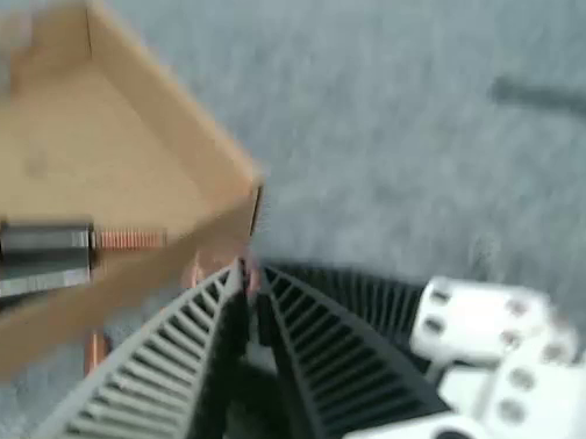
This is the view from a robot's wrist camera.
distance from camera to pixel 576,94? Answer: 387 mm.
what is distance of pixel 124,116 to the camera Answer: 316 mm.
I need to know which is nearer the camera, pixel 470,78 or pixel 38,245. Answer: Pixel 38,245.
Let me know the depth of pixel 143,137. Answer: 307 mm.
